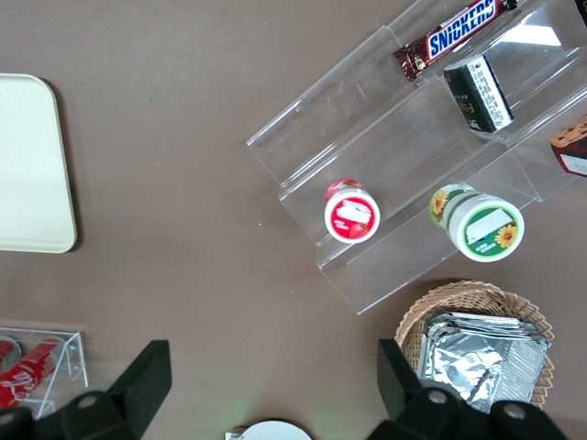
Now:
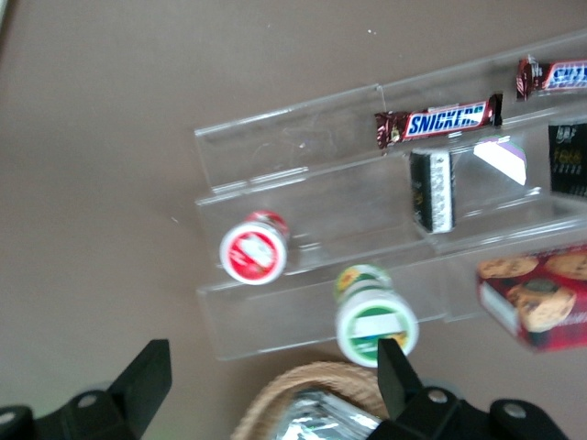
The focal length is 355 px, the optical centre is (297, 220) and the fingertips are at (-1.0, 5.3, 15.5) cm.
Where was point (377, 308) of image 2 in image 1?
[481, 211]
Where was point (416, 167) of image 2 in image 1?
[457, 81]
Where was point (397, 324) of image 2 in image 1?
[505, 216]
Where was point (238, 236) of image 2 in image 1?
[334, 207]
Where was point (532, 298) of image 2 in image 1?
out of view
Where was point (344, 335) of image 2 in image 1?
[462, 245]
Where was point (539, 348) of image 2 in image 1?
out of view
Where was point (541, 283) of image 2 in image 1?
out of view
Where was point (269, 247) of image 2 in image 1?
[363, 205]
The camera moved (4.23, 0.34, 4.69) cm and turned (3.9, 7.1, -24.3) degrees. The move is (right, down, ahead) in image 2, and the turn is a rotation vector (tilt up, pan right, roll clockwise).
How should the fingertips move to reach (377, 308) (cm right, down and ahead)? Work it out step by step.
In image 1: (481, 211)
Lens distortion: small
Corrected for the turn = (481, 211) rotated by (-3.9, -7.1, 24.3) degrees = (414, 299)
Shift in x = 414 − 377 = 37 px
Pixels from centre = 414 − 297 = 117 px
Depth = (focal length × move right − pixels from centre × move ahead) ÷ shift = (355 × 4.23 − 117 × 4.69) ÷ 37 = (1501.65 − 548.73) ÷ 37 = 952.92 ÷ 37 = 25.8 cm
Right of the camera = (x − centre x) × depth ÷ focal length = (377 − 297) × 25.8 ÷ 355 = 5.8 cm
Down from the camera = (y − centre y) × depth ÷ focal length = (308 − 220) × 25.8 ÷ 355 = 6.4 cm
From the fingertips = (right, down, depth) − fingertips = (5.8, 6.4, 25.8) − (-1.0, 5.3, 15.5) = (6.8, 1.1, 10.3) cm
Between the fingers? no
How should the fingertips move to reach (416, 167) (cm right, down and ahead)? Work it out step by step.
In image 1: (457, 81)
Lens distortion: small
Corrected for the turn = (457, 81) rotated by (-3.9, -7.1, 24.3) degrees = (440, 177)
Shift in x = 440 − 416 = 24 px
Pixels from centre = 440 − 297 = 143 px
Depth = (focal length × move right − pixels from centre × move ahead) ÷ shift = (355 × 4.23 − 143 × 4.69) ÷ 24 = (1501.65 − 670.67) ÷ 24 = 830.98 ÷ 24 = 34.6 cm
Right of the camera = (x − centre x) × depth ÷ focal length = (416 − 297) × 34.6 ÷ 355 = 11.6 cm
Down from the camera = (y − centre y) × depth ÷ focal length = (167 − 220) × 34.6 ÷ 355 = -5.2 cm
From the fingertips = (right, down, depth) − fingertips = (11.6, -5.2, 34.6) − (-1.0, 5.3, 15.5) = (12.6, -10.5, 19.1) cm
Between the fingers? no
